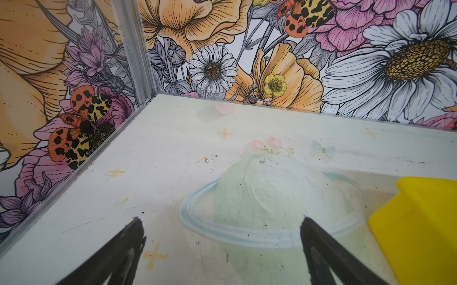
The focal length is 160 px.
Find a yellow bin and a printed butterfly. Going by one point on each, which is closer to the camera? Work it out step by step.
Yellow bin: pixel (413, 226), depth: about 15.4 cm
Printed butterfly: pixel (69, 145), depth: about 28.5 cm
Depths: 15.4 < 28.5
Closer: yellow bin
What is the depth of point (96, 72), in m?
0.32
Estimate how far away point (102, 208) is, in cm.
20.7
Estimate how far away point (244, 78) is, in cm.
42.8
